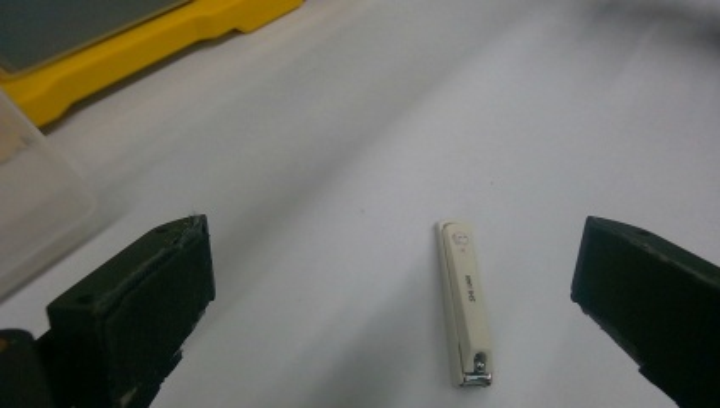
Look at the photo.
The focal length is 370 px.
Q: Longest side of the nail clipper @ 462,306 — how long in mm? Tell me briefly.
A: About 70 mm.
Q: Quick check: how far is the drawer @ 34,211 from the nail clipper @ 462,306 in mm? Answer in a sentence.
A: I'd say 187 mm.
Q: How broad is the nail clipper @ 462,306 in mm? Tell me briefly.
A: About 16 mm, judging by the image.
